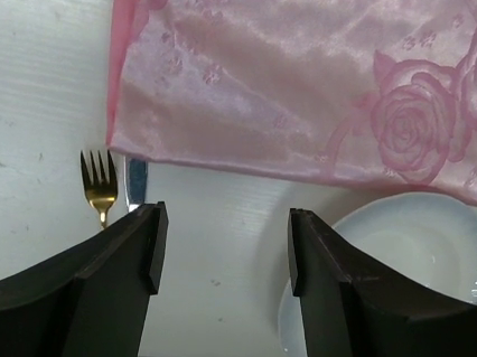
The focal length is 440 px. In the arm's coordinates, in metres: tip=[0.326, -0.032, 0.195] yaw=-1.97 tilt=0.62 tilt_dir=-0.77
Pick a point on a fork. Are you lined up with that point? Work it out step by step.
Fork: at (99, 180)
Where the gripper would land if lowered vertically: (171, 117)
Error right in the image: about -0.054 m
Error up in the image: about -0.045 m
Image right, in the arm's axes = (cos(yaw), sin(yaw)) = (cos(-1.97), sin(-1.97)) = (-0.389, -0.921)
Image up, in the arm's axes = (-sin(yaw), cos(yaw)) = (0.921, -0.389)
Move = error right * image right + error up * image up = -0.054 * (-0.389, -0.921) + (-0.045) * (0.921, -0.389) = (-0.020, 0.067) m
Target = tip + move = (0.326, -0.032) + (-0.020, 0.067) = (0.306, 0.035) m
Distance to move = sqrt((-0.020)^2 + 0.067^2) = 0.070 m
Lined up (within 0.02 m)? 0.070 >= 0.02, so no
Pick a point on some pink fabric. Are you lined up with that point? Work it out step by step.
Pink fabric: at (377, 40)
Where the gripper would land if lowered vertically: (171, 117)
Error right in the image: about 0.157 m
Error up in the image: about 0.053 m
Image right, in the arm's axes = (cos(yaw), sin(yaw)) = (cos(-1.97), sin(-1.97)) = (-0.389, -0.921)
Image up, in the arm's axes = (-sin(yaw), cos(yaw)) = (0.921, -0.389)
Move = error right * image right + error up * image up = 0.157 * (-0.389, -0.921) + 0.053 * (0.921, -0.389) = (-0.012, -0.165) m
Target = tip + move = (0.326, -0.032) + (-0.012, -0.165) = (0.314, -0.197) m
Distance to move = sqrt((-0.012)^2 + (-0.165)^2) = 0.165 m
Lined up (within 0.02 m)? 0.165 >= 0.02, so no
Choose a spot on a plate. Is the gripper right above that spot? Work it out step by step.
Plate: at (429, 236)
Where the gripper would land if lowered vertically: (171, 117)
Error right in the image: about 0.229 m
Error up in the image: about -0.118 m
Image right, in the arm's axes = (cos(yaw), sin(yaw)) = (cos(-1.97), sin(-1.97)) = (-0.389, -0.921)
Image up, in the arm's axes = (-sin(yaw), cos(yaw)) = (0.921, -0.389)
Move = error right * image right + error up * image up = 0.229 * (-0.389, -0.921) + (-0.118) * (0.921, -0.389) = (-0.198, -0.165) m
Target = tip + move = (0.326, -0.032) + (-0.198, -0.165) = (0.128, -0.197) m
Distance to move = sqrt((-0.198)^2 + (-0.165)^2) = 0.258 m
Lined up (within 0.02 m)? 0.258 >= 0.02, so no
